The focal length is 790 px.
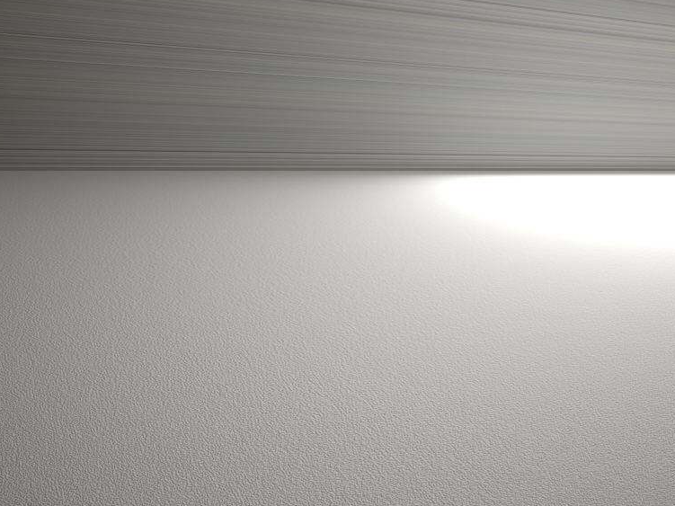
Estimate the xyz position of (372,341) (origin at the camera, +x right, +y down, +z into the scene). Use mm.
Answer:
(89, 221, 2041)

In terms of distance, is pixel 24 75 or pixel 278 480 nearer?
pixel 278 480

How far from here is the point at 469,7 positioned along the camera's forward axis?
4.24 meters

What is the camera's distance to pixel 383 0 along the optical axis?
400cm

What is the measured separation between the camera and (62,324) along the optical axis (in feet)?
6.51

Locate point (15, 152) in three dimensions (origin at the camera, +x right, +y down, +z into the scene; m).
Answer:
(-1.39, -0.44, 3.49)

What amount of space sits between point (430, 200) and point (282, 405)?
214 cm

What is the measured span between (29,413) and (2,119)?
221 cm

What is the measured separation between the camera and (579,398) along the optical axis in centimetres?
183

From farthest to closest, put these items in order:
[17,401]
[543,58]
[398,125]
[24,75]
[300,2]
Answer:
[543,58]
[398,125]
[300,2]
[24,75]
[17,401]

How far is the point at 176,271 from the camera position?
7.95 ft

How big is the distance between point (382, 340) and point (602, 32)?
11.2 ft

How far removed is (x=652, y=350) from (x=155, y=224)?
1.72 m

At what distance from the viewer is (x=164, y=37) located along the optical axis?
3595 mm

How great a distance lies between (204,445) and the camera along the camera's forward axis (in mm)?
1520

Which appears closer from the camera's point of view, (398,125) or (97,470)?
(97,470)

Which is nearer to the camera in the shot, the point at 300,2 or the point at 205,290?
the point at 205,290

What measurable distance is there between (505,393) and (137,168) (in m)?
2.42

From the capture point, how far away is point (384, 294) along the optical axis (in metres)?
2.39

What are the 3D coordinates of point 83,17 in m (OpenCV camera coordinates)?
(-1.11, -1.02, 3.43)

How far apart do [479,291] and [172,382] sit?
1095 mm

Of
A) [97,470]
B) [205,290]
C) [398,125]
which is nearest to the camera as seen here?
[97,470]

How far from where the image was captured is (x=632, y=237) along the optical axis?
3345mm
